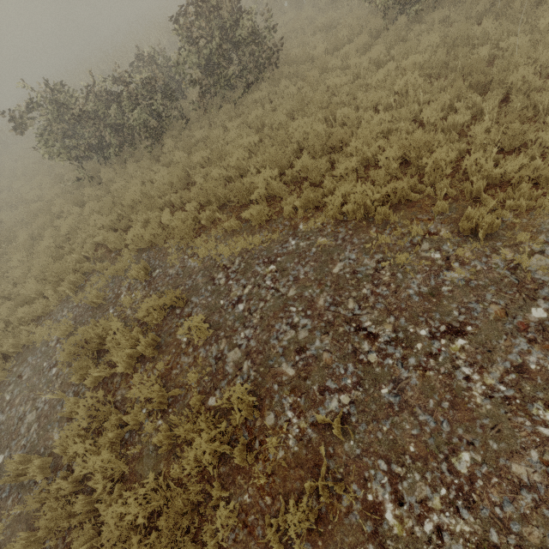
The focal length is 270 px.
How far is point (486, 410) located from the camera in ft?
10.9

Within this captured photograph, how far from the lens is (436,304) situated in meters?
4.23

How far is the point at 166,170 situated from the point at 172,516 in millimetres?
9467

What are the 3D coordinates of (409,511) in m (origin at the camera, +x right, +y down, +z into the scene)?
(1.52, 2.67, 3.10)

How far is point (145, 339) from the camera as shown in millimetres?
5613

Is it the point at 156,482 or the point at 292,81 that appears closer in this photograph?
the point at 156,482

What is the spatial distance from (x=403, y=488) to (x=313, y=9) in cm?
1973

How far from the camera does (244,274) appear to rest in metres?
6.06

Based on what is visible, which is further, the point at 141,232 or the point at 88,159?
the point at 88,159

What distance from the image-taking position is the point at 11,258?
1048 centimetres

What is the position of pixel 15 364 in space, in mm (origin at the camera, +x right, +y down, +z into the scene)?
(-6860, 2401, 7281)

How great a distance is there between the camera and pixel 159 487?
4012 mm

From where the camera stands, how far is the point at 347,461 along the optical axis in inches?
140

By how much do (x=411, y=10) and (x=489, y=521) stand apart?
13.1 m

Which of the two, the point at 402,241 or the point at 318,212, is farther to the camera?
the point at 318,212

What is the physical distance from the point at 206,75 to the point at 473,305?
12385 millimetres

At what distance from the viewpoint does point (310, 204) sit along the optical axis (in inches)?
243

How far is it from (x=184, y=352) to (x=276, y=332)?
198cm

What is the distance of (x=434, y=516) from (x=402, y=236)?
13.2 feet

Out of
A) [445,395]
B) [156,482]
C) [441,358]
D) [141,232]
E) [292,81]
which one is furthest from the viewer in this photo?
[292,81]

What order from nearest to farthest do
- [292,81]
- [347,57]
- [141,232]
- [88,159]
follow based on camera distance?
1. [141,232]
2. [347,57]
3. [292,81]
4. [88,159]

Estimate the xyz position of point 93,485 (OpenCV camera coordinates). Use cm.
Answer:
(-264, 308, 399)

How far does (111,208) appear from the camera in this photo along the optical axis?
10328 mm
